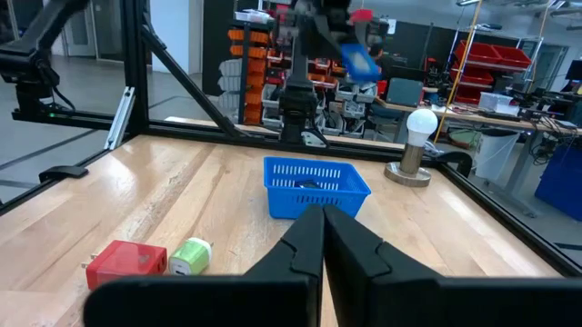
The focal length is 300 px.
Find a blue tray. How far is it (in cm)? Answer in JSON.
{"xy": [289, 169], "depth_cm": 50.7}
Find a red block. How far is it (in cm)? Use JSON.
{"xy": [125, 259], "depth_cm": 28.2}
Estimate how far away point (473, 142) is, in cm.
342.8
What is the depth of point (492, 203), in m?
0.54
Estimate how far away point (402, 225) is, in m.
0.46
